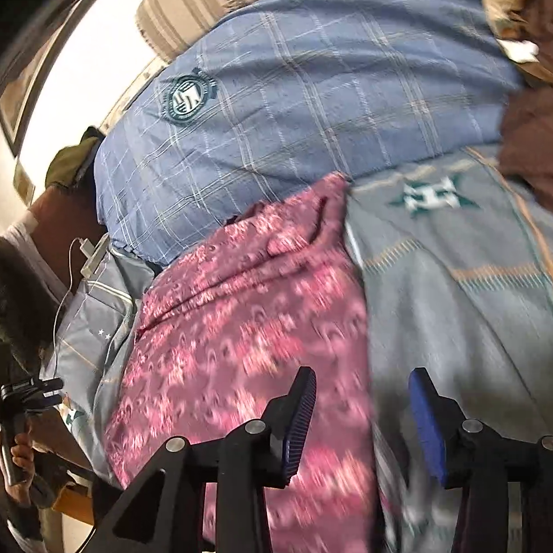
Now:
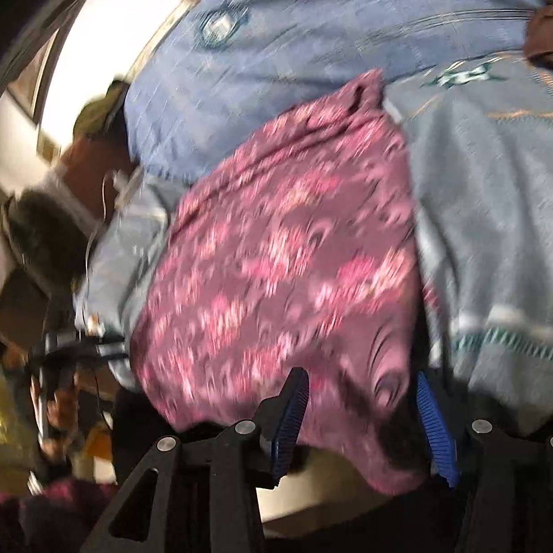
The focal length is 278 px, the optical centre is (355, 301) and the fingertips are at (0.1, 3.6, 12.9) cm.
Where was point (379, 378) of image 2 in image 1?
out of view
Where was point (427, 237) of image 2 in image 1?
[384, 452]
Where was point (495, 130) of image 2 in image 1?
[459, 304]
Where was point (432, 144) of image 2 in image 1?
[394, 319]
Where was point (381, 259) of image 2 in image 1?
[344, 459]
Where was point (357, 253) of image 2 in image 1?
[320, 438]
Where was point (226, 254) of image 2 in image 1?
[195, 395]
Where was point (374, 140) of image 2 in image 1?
[334, 296]
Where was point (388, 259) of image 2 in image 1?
[349, 462]
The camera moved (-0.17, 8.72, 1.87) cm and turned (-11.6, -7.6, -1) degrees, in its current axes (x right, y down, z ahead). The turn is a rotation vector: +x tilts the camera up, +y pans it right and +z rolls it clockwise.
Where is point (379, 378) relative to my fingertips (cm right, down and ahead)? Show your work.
Same point in image 1: out of view, so can't triangulate
Estimated depth ≈ 11.3 cm
Right of the camera = (x − centre x) × depth ÷ focal length = (379 − 355) × 11.3 ÷ 278 = 1.0 cm
Down from the camera = (y − centre y) × depth ÷ focal length = (378 − 301) × 11.3 ÷ 278 = 3.1 cm
Offset = (right, down, depth) − fingertips = (1.0, 3.1, 11.3) − (0.1, 3.6, 12.9) = (0.9, -0.5, -1.6) cm
Is that point where the fingertips would close? yes
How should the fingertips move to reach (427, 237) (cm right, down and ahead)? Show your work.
Same point in image 1: (384, 452)
Lens distortion: too large to triangulate
Estimated depth ≈ 13.6 cm
Right of the camera ≈ 3.7 cm
Down from the camera ≈ -3.3 cm
Offset = (right, down, depth) − fingertips = (3.7, -3.3, 13.6) − (0.1, 3.6, 12.9) = (3.6, -6.9, 0.7) cm
Is that point where the fingertips would close? no
